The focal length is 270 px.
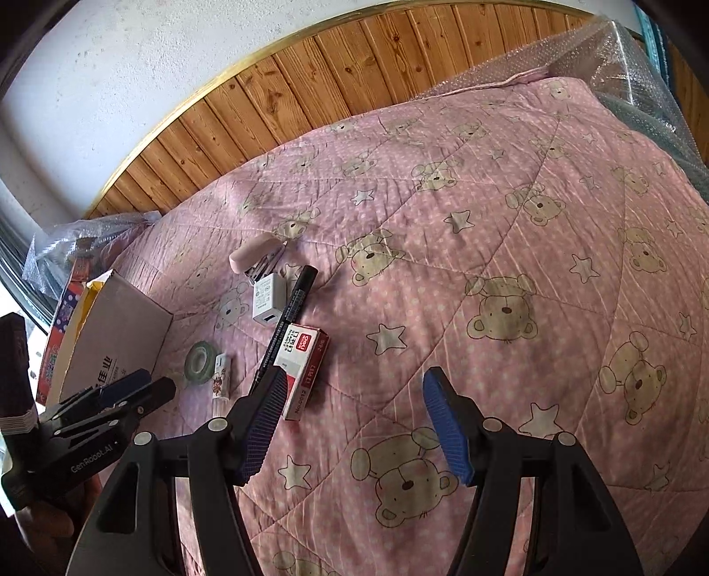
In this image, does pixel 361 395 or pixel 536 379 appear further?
pixel 361 395

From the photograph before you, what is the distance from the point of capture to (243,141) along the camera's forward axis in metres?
0.525

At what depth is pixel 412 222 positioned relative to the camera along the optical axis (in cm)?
25.4

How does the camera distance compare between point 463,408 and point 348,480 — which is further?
point 348,480

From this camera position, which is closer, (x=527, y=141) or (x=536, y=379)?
(x=536, y=379)

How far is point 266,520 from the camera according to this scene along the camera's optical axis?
0.151 m

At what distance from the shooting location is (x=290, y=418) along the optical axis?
17.8 cm

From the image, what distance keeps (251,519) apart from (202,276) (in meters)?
0.324

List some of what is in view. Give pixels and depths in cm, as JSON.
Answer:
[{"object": "marker", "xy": [283, 325], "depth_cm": 22.5}, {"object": "staple box", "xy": [304, 367], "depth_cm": 18.6}]

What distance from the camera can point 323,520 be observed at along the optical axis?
0.140m

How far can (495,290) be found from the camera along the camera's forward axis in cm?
18.5

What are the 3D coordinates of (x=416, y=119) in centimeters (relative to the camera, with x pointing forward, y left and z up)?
(38.4, -10.7, 30.9)

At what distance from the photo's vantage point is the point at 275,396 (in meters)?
0.105

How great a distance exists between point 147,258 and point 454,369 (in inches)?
27.88

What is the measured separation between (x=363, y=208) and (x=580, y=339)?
250mm

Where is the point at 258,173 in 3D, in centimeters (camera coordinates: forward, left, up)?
(49.0, 19.7, 25.9)

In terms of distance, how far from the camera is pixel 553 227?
0.628 ft
